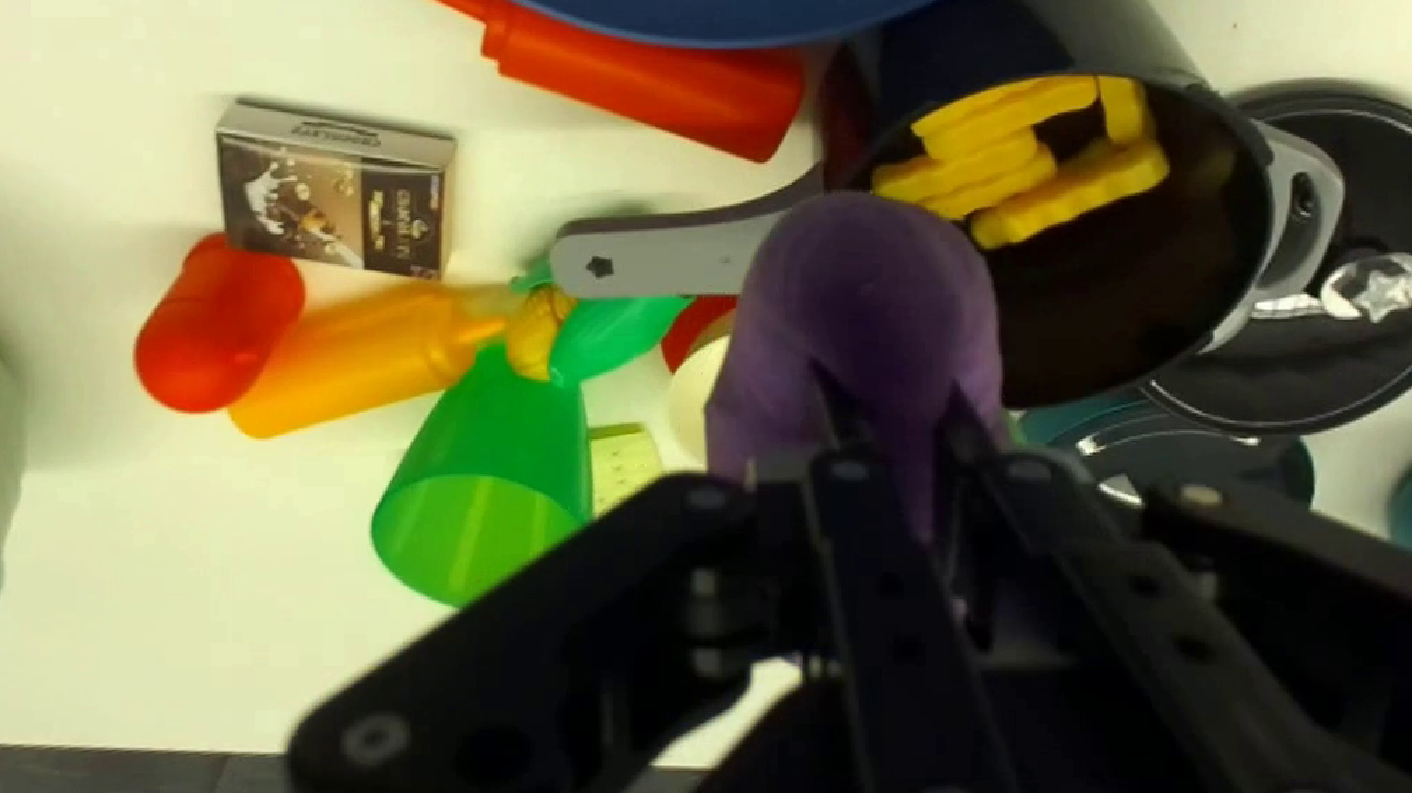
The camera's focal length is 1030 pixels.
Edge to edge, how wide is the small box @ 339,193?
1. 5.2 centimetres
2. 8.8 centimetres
1
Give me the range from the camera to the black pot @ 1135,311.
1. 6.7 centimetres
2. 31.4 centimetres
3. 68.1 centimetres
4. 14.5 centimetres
2
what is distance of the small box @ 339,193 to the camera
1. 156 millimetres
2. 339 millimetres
2
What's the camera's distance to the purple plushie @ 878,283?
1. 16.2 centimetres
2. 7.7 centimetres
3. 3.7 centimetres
1
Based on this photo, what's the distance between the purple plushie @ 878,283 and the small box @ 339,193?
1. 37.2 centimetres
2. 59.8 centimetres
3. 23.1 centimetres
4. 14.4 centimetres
3
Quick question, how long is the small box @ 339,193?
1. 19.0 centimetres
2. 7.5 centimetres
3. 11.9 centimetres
2
